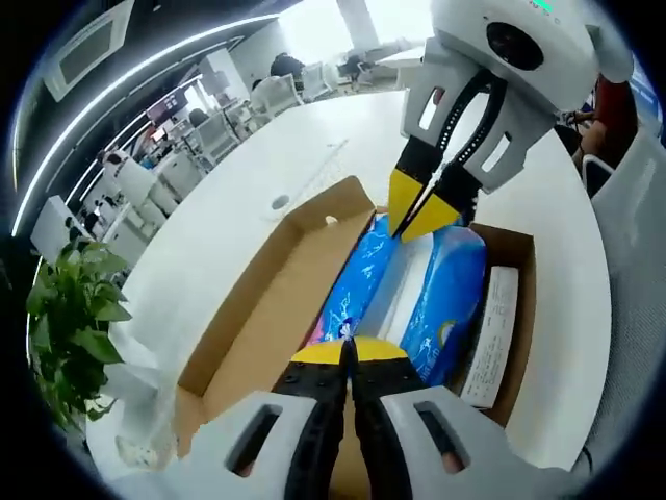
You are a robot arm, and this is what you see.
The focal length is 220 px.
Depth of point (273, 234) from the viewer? 29.8 centimeters
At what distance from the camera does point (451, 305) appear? 11.5 centimeters
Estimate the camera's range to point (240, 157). 73.1 centimeters
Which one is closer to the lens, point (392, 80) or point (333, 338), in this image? point (333, 338)
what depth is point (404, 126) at 10.9 centimeters
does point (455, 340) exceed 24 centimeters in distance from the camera nope
